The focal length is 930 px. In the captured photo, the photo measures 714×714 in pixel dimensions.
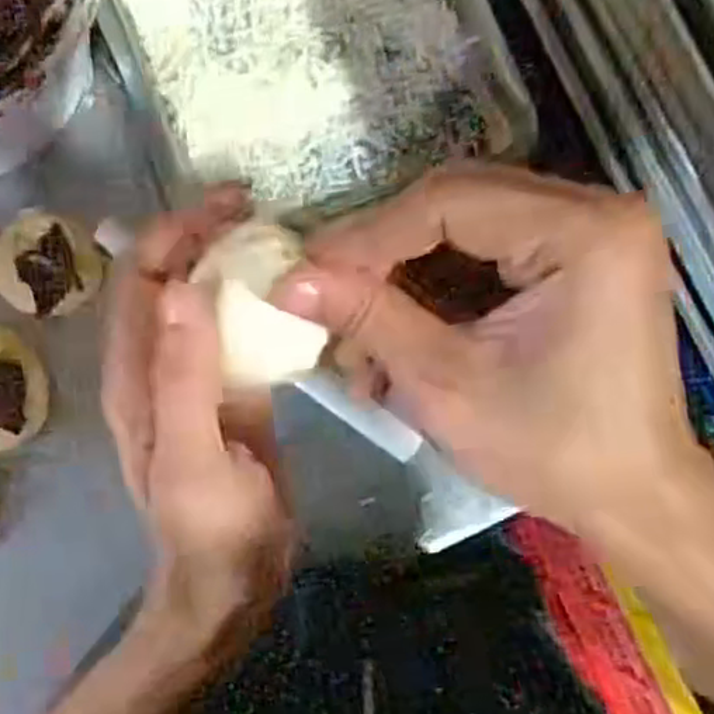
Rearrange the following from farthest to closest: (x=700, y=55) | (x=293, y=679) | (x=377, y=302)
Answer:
(x=700, y=55), (x=293, y=679), (x=377, y=302)

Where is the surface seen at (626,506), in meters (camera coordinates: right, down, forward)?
(0.073, 0.042, 0.273)

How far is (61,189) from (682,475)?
0.47 meters

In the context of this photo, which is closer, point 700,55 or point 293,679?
point 293,679

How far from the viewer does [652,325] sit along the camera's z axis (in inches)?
10.24

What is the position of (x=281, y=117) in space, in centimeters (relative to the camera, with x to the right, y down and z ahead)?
(-5.3, -16.5, 64.2)

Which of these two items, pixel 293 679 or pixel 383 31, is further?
pixel 383 31

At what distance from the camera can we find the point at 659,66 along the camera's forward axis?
477 mm

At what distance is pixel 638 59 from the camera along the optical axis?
19.37 inches

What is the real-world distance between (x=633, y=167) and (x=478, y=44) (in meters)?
0.17

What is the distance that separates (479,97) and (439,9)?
7.0cm

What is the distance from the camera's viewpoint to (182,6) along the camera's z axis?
63.8cm

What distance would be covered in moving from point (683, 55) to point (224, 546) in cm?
31.6

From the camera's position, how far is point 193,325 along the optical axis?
0.912ft

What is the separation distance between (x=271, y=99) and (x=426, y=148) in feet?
0.37

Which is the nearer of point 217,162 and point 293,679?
point 293,679

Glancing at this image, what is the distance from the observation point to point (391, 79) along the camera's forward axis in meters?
0.66

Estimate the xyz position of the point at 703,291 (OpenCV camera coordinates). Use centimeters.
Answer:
(18.6, -3.6, 54.4)

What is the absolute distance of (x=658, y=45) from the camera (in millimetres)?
467

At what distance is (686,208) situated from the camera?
0.52 meters

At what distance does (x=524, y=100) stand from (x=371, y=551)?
423mm

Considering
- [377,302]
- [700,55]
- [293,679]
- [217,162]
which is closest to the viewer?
[377,302]

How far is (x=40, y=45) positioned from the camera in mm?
475
